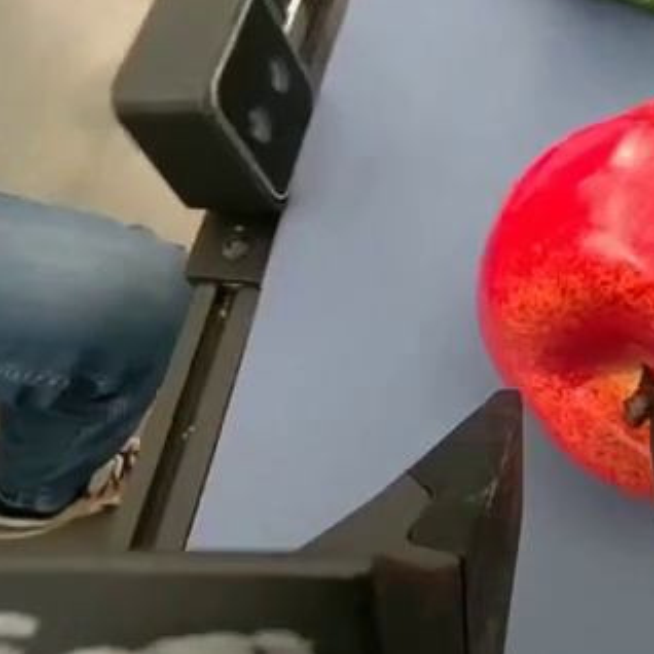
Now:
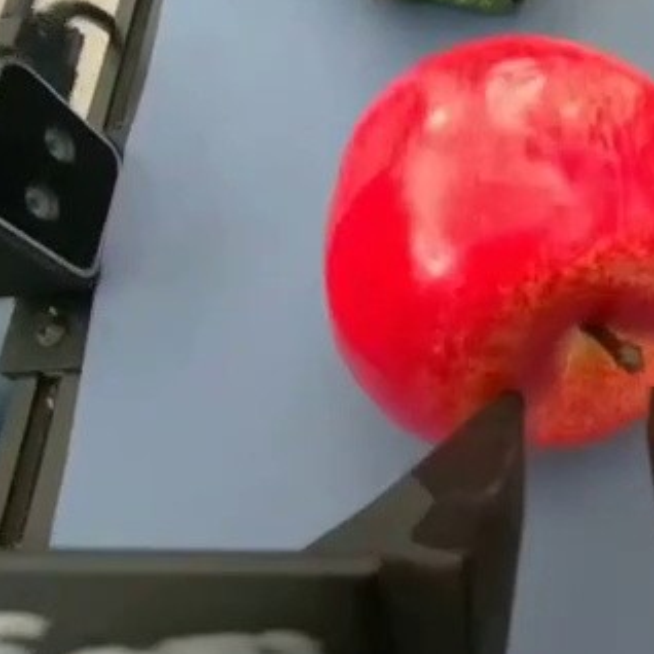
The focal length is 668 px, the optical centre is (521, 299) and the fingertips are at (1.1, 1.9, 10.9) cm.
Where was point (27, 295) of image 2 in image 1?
[221, 210]
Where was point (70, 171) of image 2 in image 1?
[282, 102]
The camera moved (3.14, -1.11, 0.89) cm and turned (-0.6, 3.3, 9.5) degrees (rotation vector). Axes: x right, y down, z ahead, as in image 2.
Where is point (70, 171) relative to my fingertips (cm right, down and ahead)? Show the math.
In image 1: (282, 102)
Lens distortion: small
With the camera's turn undone = (282, 102) rotated by (0.6, -3.3, -9.5) degrees = (206, 136)
Disparity in x = 206 - 70 = 136 px
Pixels from centre = 206 - 521 = -315 px
Depth = (focal length × move right - pixels from centre × move ahead) / disparity = (668 × 3.14 - (-315) × 0.89) / 136 = (2097.52 - (-280.35)) / 136 = 2377.87 / 136 = 17.5 cm
Right of the camera = (x - centre x) × depth / focal length = (70 - 521) × 17.5 / 668 = -11.8 cm
Down from the camera = (y - centre y) × depth / focal length = (171 - 299) × 17.5 / 668 = -3.4 cm
Offset = (right, down, depth) - fingertips = (-11.8, -3.4, 17.5) - (1.1, 1.9, 10.9) = (-12.9, -5.3, 6.6) cm
Would the fingertips close on that exact spot? no
